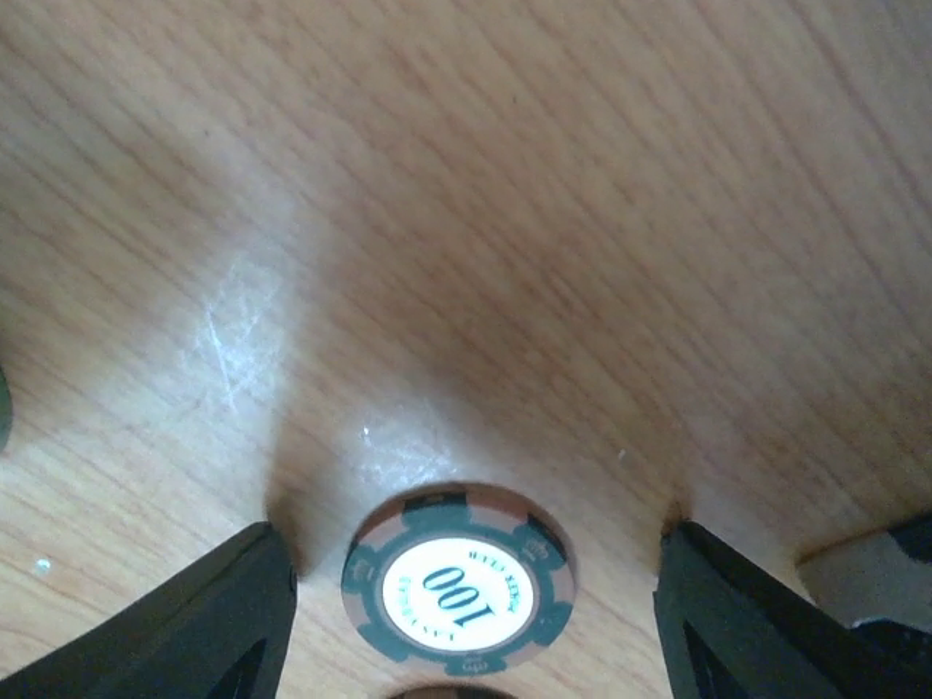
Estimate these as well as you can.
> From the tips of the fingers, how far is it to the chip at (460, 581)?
0.2 inches
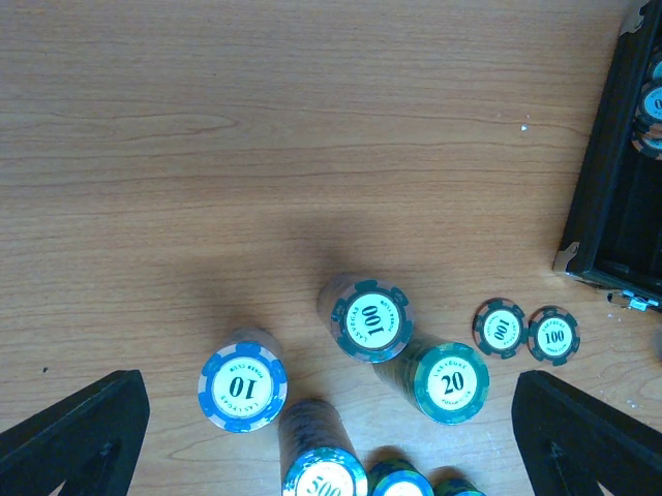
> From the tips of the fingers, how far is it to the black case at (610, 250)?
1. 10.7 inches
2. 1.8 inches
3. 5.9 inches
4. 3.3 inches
1
